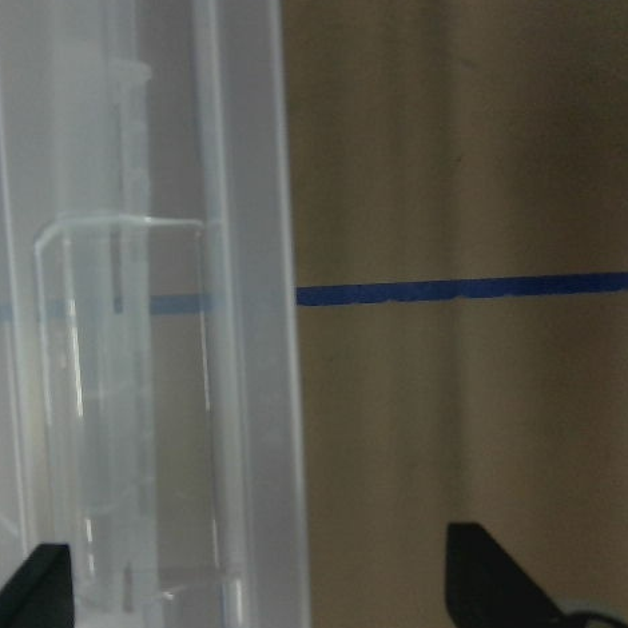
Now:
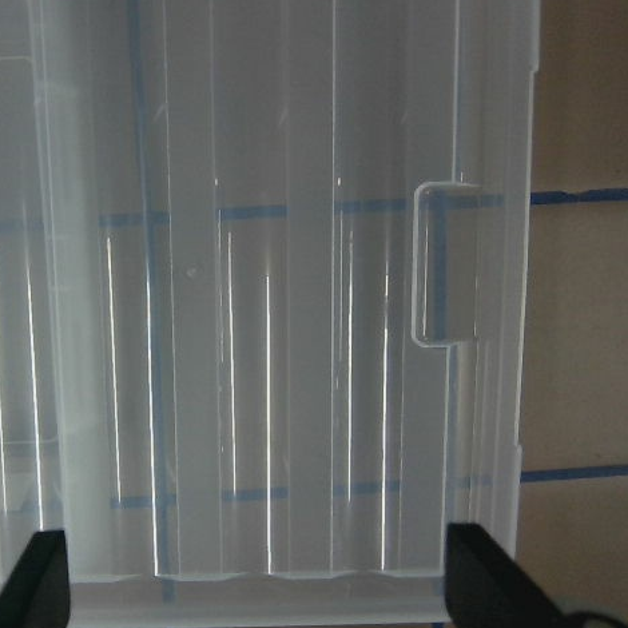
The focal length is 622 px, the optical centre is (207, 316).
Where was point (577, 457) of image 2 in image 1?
out of view
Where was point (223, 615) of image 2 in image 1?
out of view
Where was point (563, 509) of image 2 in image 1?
out of view
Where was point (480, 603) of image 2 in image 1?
on the gripper
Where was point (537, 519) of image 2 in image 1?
out of view
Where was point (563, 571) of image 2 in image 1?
out of view
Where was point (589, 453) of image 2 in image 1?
out of view
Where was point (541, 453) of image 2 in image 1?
out of view
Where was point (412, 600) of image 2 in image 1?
out of view
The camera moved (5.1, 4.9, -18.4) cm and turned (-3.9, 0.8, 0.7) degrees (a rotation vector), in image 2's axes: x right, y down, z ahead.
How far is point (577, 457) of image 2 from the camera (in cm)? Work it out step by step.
In image 1: out of view, so can't triangulate
Estimated depth ≈ 54.2 cm
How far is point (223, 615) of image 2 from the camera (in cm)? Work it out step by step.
In image 1: out of view, so can't triangulate
Estimated depth ≈ 36.1 cm
